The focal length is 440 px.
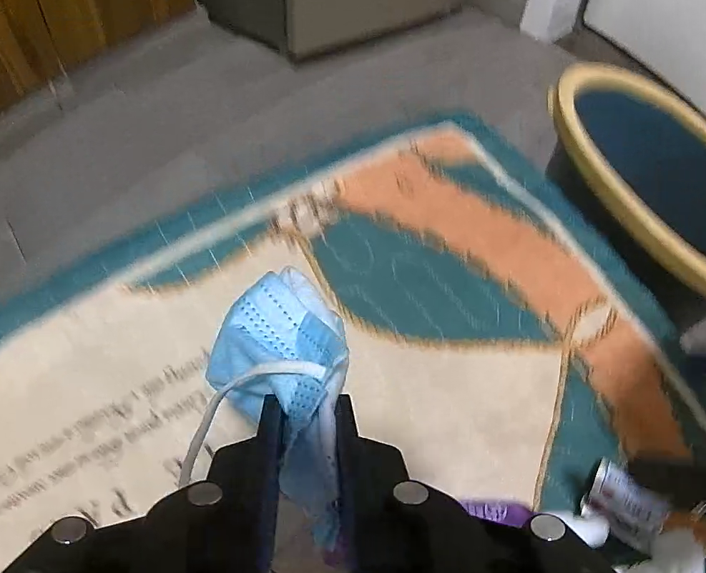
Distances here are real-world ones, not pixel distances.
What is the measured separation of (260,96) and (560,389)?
658 mm

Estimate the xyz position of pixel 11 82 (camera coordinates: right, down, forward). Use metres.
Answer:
(-0.568, -0.363, 0.520)

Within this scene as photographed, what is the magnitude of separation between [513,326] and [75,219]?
1.885 feet

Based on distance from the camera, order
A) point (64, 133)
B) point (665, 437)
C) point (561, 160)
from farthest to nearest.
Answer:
point (64, 133) > point (561, 160) > point (665, 437)

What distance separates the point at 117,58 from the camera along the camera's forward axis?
669mm

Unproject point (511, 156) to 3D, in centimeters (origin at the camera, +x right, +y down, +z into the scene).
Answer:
(11.2, -9.1, 28.6)

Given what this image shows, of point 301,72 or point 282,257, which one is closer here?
point 282,257

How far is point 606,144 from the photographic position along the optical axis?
0.396m

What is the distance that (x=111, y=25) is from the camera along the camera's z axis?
60.6cm

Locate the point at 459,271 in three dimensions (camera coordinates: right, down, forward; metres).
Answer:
(0.059, -0.009, 0.239)

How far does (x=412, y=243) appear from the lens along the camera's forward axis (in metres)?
0.246

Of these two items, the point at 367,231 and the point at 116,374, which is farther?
the point at 367,231

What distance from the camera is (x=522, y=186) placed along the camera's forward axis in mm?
272

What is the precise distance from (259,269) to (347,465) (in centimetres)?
15.9

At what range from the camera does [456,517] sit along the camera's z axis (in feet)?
0.221

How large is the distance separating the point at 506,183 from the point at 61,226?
1.862ft

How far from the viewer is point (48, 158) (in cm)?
58.7

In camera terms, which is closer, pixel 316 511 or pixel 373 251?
pixel 316 511

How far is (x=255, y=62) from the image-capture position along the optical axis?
742mm

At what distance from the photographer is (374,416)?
19.7 centimetres

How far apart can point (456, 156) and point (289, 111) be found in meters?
0.465

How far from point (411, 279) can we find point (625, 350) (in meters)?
0.135

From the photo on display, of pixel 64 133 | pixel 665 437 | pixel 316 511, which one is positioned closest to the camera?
pixel 316 511
